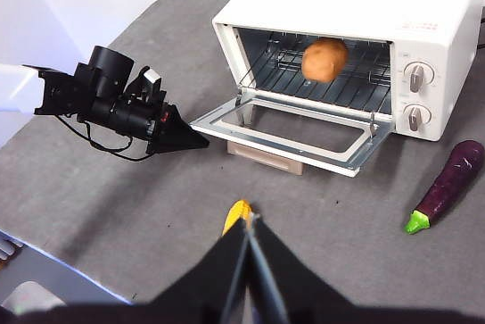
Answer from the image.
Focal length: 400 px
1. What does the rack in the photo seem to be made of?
It seems to be made of metal wire.
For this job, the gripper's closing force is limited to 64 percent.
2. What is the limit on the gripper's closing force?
The limit is 64 percent.
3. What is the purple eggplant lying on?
It is lying on the grey surface.
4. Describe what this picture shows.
A white toaster oven with its door open and a round brownish potato-like item inside sits on a grey surface, with a purple eggplant, a yellow item and a black robot arm nearby.
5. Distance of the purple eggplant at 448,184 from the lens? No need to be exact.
around 540 mm
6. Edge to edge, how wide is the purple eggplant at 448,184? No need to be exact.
around 38 mm
